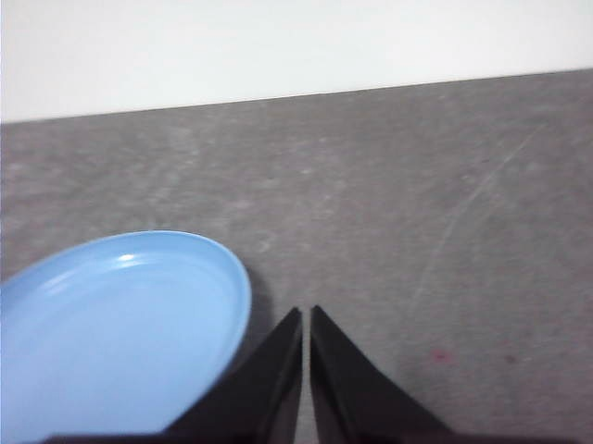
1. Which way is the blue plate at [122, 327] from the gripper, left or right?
Left
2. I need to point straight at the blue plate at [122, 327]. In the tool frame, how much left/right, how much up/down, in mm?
Left 126 mm, then down 102 mm
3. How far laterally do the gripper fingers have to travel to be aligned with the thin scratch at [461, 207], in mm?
Right 140 mm
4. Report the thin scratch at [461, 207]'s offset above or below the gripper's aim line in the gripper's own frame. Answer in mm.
Down 51 mm
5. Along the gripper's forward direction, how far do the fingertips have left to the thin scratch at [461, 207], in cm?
Roughly 24.6 cm
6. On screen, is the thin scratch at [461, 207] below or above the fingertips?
Above
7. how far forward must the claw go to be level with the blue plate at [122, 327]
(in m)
Roughly 0.140 m
